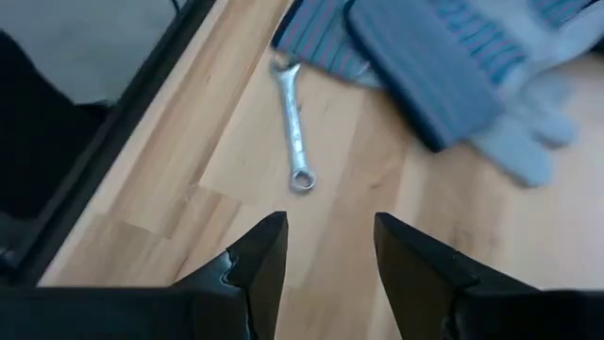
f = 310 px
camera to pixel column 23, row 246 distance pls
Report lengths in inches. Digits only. 7
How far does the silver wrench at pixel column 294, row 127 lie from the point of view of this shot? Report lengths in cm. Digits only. 22
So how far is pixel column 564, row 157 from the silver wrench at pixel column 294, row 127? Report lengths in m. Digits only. 0.23
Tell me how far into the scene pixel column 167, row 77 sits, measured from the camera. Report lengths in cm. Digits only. 22
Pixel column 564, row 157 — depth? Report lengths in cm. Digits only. 26
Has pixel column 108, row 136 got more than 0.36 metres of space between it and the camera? No
